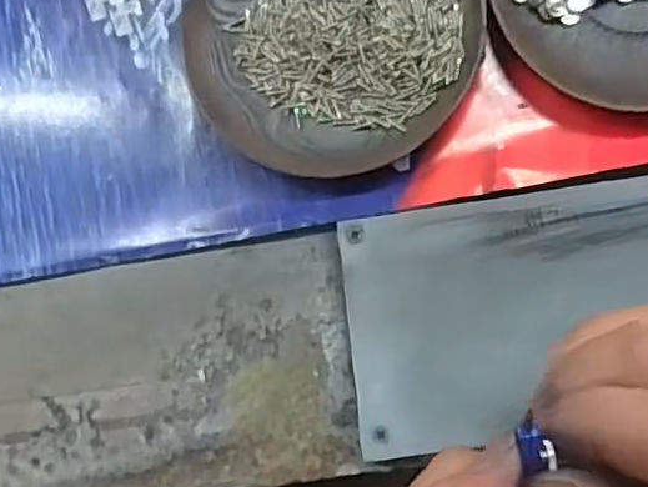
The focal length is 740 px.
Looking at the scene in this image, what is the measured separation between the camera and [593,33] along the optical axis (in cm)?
28.6

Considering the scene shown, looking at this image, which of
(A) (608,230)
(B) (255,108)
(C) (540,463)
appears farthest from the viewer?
(B) (255,108)

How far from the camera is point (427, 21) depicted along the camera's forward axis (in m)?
0.291

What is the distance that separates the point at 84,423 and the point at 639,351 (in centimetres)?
22.6

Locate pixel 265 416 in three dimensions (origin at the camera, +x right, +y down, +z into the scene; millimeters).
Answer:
(-24, 71, 297)

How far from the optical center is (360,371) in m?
0.284

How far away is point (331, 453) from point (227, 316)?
0.229 ft

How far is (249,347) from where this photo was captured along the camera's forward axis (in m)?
0.300

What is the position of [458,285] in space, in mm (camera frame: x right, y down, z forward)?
(52, 16, 280)

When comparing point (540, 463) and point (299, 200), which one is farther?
point (299, 200)

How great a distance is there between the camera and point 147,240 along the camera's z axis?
1.015 feet

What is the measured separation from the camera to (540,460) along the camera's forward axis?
0.172m

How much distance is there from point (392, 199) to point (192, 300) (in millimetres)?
93

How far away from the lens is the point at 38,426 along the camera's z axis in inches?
12.23

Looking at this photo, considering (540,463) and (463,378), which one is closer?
(540,463)

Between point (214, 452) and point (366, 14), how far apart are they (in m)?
0.188

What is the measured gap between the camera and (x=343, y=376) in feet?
0.964

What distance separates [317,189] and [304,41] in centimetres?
5.9

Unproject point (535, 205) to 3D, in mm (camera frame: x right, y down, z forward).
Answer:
(81, -14, 280)

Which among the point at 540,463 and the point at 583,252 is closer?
the point at 540,463

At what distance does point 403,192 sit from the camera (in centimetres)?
29.2

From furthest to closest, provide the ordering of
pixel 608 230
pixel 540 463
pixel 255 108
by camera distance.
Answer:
pixel 255 108, pixel 608 230, pixel 540 463

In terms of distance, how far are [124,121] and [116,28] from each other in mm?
42
